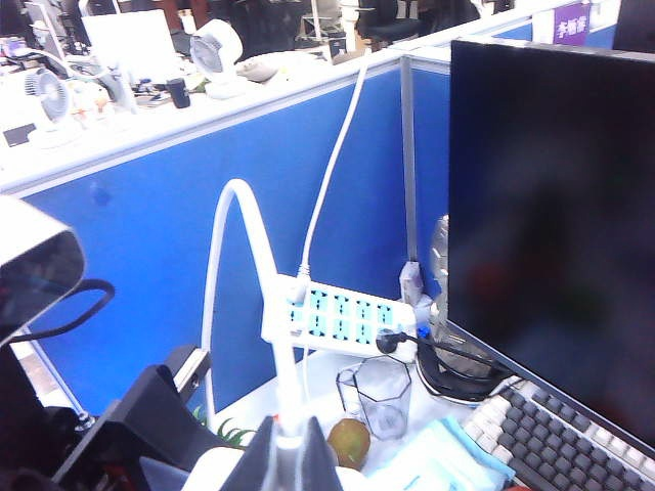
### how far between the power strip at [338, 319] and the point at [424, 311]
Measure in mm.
224

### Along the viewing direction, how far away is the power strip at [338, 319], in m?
0.713

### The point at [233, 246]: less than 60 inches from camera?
Yes

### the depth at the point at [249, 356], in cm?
74.1

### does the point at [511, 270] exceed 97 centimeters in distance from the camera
No

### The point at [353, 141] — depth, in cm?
69.1

